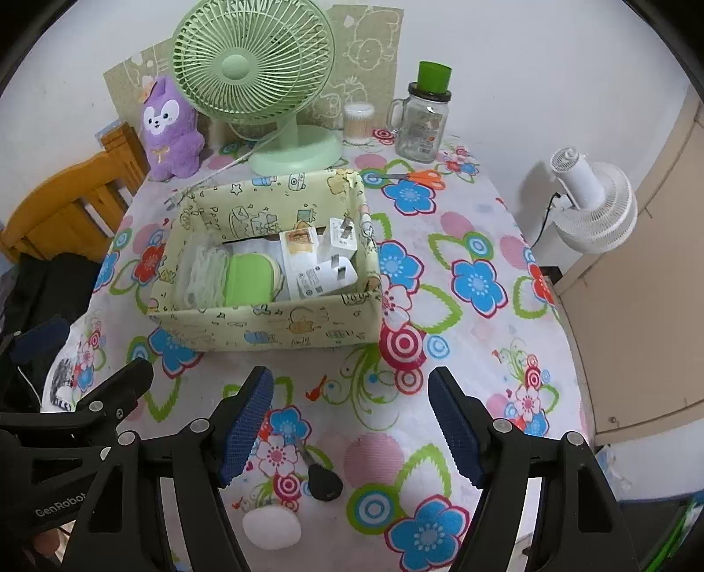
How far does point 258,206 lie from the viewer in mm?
273

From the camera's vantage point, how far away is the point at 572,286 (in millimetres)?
1019

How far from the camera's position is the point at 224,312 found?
182 millimetres

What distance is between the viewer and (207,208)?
260mm

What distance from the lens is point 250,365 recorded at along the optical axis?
0.26 metres

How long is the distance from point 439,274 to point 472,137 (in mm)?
451

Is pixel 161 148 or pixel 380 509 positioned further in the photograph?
pixel 161 148

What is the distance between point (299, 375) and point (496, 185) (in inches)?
28.92

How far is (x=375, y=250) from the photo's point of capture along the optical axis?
0.21 metres

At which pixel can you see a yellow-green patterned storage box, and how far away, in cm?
(273,326), 20.5 cm

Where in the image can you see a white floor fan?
(590, 207)

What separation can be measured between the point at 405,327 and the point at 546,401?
0.650ft

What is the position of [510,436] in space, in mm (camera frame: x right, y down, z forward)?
(49, 42, 65)

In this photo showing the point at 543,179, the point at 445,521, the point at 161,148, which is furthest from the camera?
the point at 543,179

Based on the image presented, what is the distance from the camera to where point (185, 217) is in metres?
0.24

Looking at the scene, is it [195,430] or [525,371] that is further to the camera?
[525,371]

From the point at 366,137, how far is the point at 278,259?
313 millimetres

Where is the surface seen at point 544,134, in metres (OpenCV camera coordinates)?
(0.516, -0.442, 0.477)

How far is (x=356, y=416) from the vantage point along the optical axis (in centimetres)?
23.9
